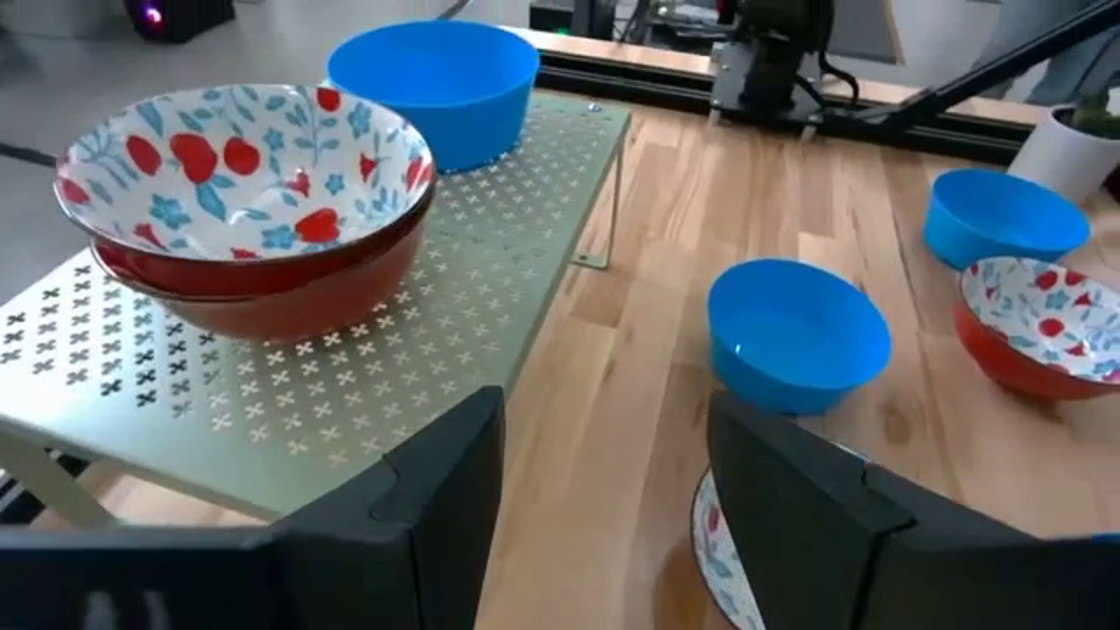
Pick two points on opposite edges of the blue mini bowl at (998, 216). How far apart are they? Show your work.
True size ≈ 13.1 cm
Opposite edges: (926, 219), (1085, 219)
Size in the image = 1085 - 926 = 159 px
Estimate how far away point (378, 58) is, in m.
0.350
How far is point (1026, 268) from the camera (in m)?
0.419
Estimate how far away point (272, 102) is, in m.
0.240
